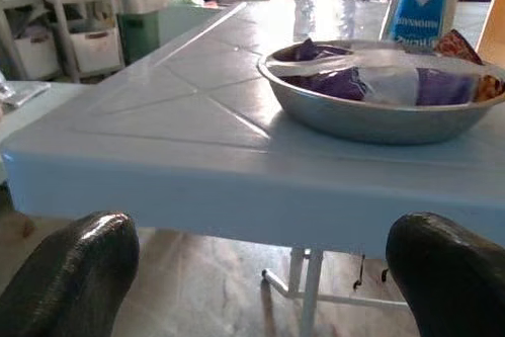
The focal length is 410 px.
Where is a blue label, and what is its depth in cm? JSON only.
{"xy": [416, 23], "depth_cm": 36.7}
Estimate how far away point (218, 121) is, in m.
0.282
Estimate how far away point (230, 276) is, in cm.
121.3
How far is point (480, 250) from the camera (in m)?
0.074
